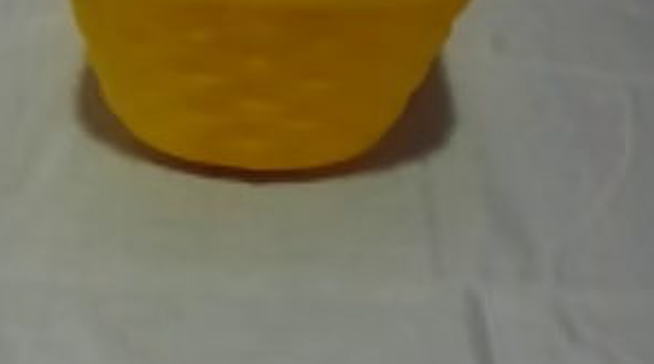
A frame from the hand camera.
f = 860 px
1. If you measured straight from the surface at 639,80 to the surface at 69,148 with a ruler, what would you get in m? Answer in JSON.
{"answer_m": 0.335}
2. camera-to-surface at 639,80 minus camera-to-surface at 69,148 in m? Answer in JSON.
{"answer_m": 0.109}
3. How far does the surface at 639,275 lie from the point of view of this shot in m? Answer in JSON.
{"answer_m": 0.375}
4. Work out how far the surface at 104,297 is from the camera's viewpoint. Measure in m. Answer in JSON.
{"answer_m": 0.330}
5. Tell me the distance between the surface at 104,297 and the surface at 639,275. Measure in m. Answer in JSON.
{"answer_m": 0.238}
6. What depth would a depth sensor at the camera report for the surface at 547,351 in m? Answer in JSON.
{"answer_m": 0.335}
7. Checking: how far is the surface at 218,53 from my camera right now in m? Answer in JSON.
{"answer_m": 0.331}
